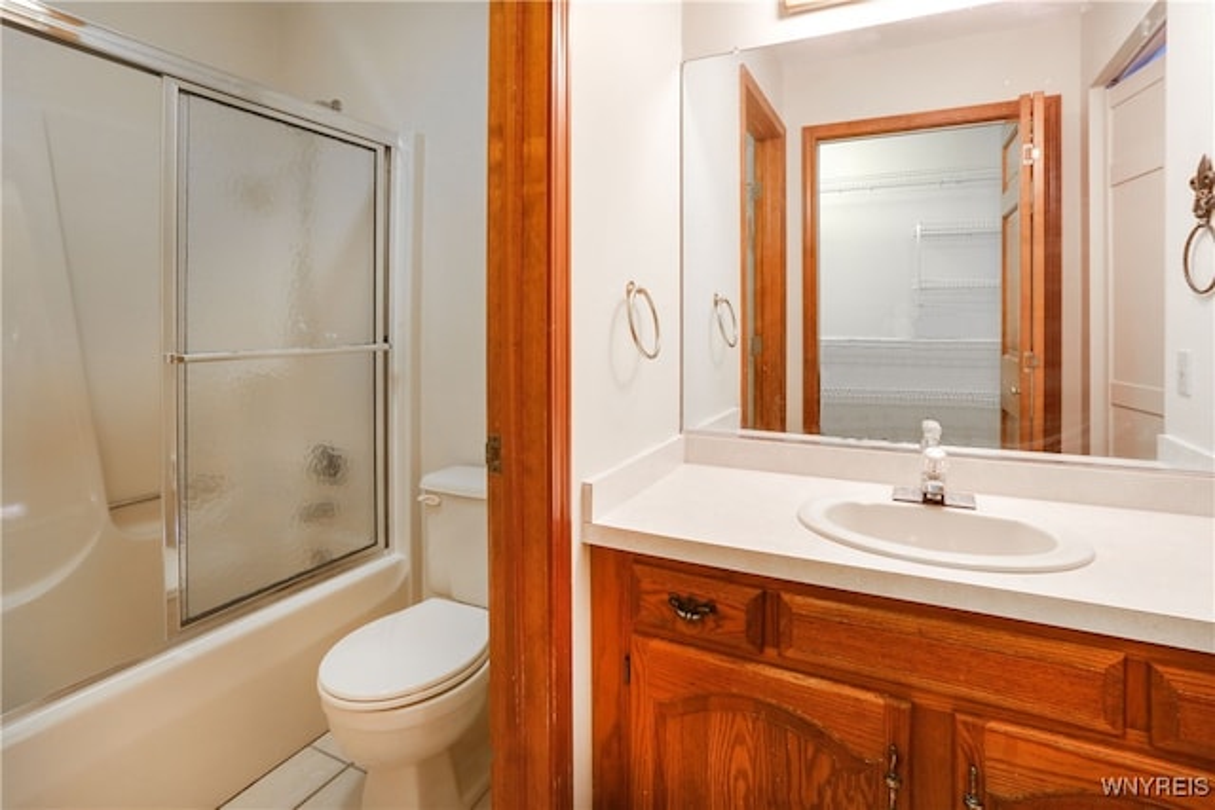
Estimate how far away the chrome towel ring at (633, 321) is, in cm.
139.9
